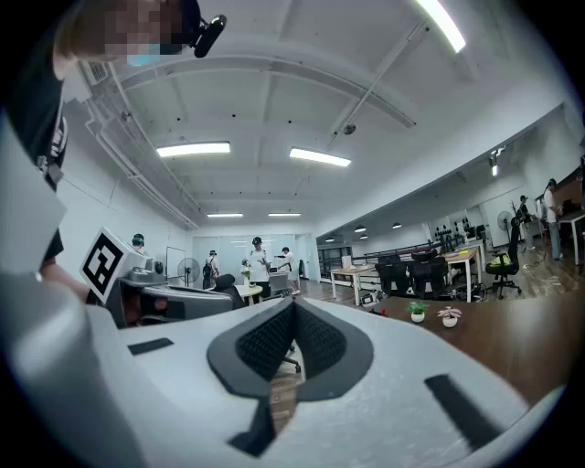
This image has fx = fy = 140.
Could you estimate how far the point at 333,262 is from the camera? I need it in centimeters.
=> 584.8 centimeters
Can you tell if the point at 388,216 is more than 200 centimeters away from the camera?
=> yes
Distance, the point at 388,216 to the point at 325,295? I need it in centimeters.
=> 410.7 centimeters
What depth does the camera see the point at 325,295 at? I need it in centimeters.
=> 377.5 centimeters
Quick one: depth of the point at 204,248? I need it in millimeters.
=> 5092 millimeters
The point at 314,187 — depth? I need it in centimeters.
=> 515.2 centimeters
